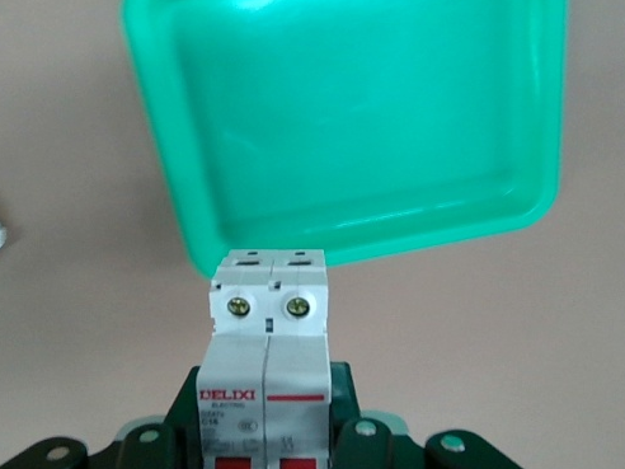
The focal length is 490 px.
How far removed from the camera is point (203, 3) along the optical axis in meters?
0.365

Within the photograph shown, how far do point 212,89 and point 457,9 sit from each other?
20.8 cm

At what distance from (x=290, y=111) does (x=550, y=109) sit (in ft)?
0.714

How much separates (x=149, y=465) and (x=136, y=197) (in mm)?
355

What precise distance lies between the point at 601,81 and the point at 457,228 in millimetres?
178

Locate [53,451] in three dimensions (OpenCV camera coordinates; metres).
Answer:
(-0.056, 0.047, 0.107)

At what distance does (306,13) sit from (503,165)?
0.223 m

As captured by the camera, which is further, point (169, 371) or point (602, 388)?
point (602, 388)

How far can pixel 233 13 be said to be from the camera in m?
0.371

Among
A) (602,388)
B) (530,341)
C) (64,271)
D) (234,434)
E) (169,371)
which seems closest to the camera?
(234,434)

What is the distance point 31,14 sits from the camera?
0.356 m

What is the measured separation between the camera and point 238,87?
39.6cm

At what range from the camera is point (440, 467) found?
0.106 metres

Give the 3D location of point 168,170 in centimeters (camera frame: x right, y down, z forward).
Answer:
(-11.8, -5.2, 39.7)

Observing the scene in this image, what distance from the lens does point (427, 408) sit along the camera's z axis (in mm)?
573

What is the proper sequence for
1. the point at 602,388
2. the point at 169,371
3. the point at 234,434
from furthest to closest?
the point at 602,388 > the point at 169,371 > the point at 234,434

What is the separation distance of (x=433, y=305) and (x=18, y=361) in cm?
42.2

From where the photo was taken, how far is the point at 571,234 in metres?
0.492

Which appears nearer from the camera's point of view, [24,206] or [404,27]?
[404,27]

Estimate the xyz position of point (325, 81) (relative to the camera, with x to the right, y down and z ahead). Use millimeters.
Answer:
(11, -126, 401)

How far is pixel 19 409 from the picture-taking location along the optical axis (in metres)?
0.513

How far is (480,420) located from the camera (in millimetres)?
591
